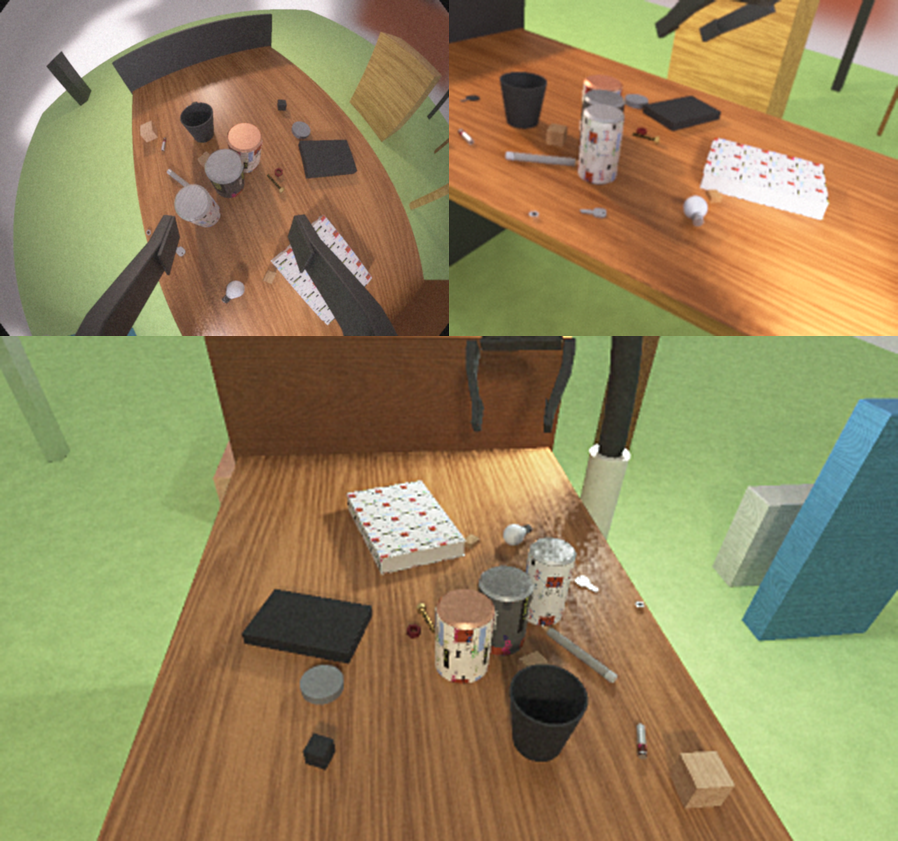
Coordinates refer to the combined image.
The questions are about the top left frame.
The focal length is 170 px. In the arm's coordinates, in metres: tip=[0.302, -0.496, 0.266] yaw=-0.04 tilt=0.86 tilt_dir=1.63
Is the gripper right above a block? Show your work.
Block: at (269, 276)
Spot straight below the gripper: (242, 237)
Error right in the image ≈ 0.058 m
Error up in the image ≈ -0.093 m
Image right, in the arm's axes = (cos(yaw), sin(yaw)) = (cos(-0.04), sin(-0.04)) = (0.999, -0.040)
Image up, in the arm's axes = (-sin(yaw), cos(yaw)) = (0.040, 0.999)
Move = error right · image right + error up · image up = 0.058 · (0.999, -0.040) + (-0.093) · (0.040, 0.999) = (0.054, -0.095) m
New position = tip + move = (0.302, -0.496) + (0.054, -0.095) = (0.356, -0.591) m
Length of the move = √(0.054² + (-0.095)²) = 0.109 m
Lined up (within 0.02 m)? 0.109 ≥ 0.02, so no
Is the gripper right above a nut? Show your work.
Nut: at (278, 174)
Spot straight below the gripper: (242, 237)
Error right in the image ≈ 0.091 m
Error up in the image ≈ 0.145 m
Image right, in the arm's axes = (cos(yaw), sin(yaw)) = (cos(-0.04), sin(-0.04)) = (0.999, -0.040)
Image up, in the arm's axes = (-sin(yaw), cos(yaw)) = (0.040, 0.999)
Move = error right · image right + error up · image up = 0.091 · (0.999, -0.040) + 0.145 · (0.040, 0.999) = (0.097, 0.141) m
New position = tip + move = (0.302, -0.496) + (0.097, 0.141) = (0.399, -0.355) m
Length of the move = √(0.097² + 0.141²) = 0.171 m
Lined up (within 0.02 m)? 0.171 ≥ 0.02, so no
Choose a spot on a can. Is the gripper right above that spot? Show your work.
Can: at (197, 205)
Spot straight below the gripper: (242, 237)
Error right in the image ≈ -0.073 m
Error up in the image ≈ 0.048 m
Image right, in the arm's axes = (cos(yaw), sin(yaw)) = (cos(-0.04), sin(-0.04)) = (0.999, -0.040)
Image up, in the arm's axes = (-sin(yaw), cos(yaw)) = (0.040, 0.999)
Move = error right · image right + error up · image up = -0.073 · (0.999, -0.040) + 0.048 · (0.040, 0.999) = (-0.071, 0.051) m
New position = tip + move = (0.302, -0.496) + (-0.071, 0.051) = (0.231, -0.445) m
Length of the move = √((-0.071)² + 0.051²) = 0.087 m
Lined up (within 0.02 m)? 0.087 ≥ 0.02, so no
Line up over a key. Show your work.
Key: at (180, 250)
Spot straight below the gripper: (242, 237)
Error right in the image ≈ -0.145 m
Error up in the image ≈ -0.038 m
Image right, in the arm's axes = (cos(yaw), sin(yaw)) = (cos(-0.04), sin(-0.04)) = (0.999, -0.040)
Image up, in the arm's axes = (-sin(yaw), cos(yaw)) = (0.040, 0.999)
Move = error right · image right + error up · image up = -0.145 · (0.999, -0.040) + (-0.038) · (0.040, 0.999) = (-0.146, -0.032) m
New position = tip + move = (0.302, -0.496) + (-0.146, -0.032) = (0.156, -0.528) m
Length of the move = √((-0.146)² + (-0.032)²) = 0.149 m
Lined up before moving (within 0.02 m)? 0.149 ≥ 0.02, so no
